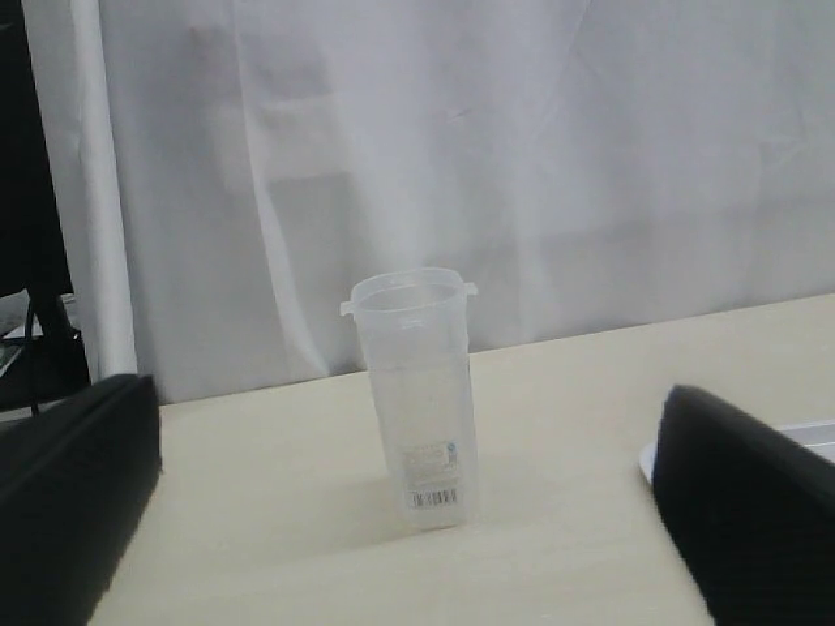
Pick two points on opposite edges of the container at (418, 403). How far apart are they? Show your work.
True size ≈ 17.5 cm
Edges: (409, 270), (409, 521)
Size in pixels = 521 - 270 = 251 px
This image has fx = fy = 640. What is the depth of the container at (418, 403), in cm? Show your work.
Depth = focal length * true size / size in pixels = 640 * 17.5 / 251 = 44.6 cm
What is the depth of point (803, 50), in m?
0.641
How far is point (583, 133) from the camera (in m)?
0.641
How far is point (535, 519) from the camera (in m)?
0.445
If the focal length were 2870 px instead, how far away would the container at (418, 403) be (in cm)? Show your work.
Depth = focal length * true size / size in pixels = 2870 * 17.5 / 251 = 200.1 cm
